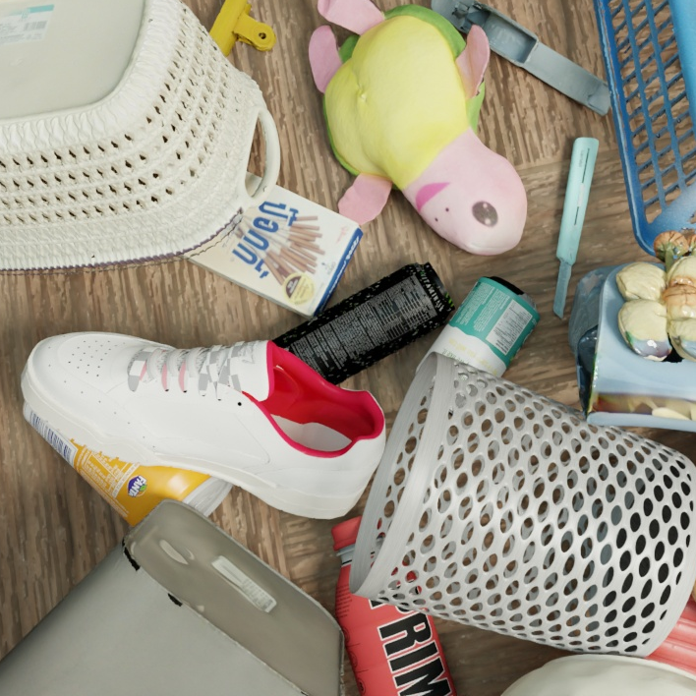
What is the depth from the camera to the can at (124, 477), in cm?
64.6
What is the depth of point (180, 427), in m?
0.548
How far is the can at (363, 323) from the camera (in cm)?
66.8
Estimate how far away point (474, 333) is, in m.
0.635
